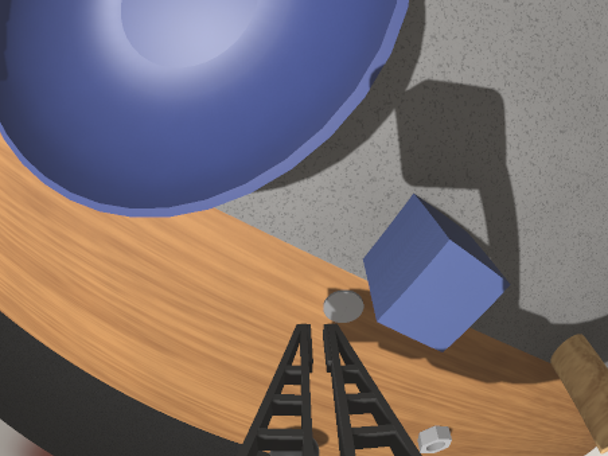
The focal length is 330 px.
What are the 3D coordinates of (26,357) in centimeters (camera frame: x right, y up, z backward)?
(-177.1, -83.6, -143.6)

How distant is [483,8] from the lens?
0.328 feet

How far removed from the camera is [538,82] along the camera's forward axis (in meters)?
0.111

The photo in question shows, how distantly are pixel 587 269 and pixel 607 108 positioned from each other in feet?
0.328

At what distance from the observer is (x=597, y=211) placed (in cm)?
13.5

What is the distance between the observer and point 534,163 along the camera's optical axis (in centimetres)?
12.7

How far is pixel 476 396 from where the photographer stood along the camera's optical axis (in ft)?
0.664

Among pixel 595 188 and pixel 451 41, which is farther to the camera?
pixel 595 188

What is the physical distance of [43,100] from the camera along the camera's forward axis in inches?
3.73

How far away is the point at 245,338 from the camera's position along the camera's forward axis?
0.584ft

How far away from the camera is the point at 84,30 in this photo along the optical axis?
0.326ft

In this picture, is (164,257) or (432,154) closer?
(432,154)

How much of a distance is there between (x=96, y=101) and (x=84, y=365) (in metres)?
0.213

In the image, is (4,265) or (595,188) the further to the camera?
(4,265)

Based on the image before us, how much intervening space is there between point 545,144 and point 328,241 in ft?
0.383

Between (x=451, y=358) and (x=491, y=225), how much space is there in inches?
3.68

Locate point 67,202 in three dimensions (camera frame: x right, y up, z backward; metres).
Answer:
(-0.128, 0.014, -0.145)
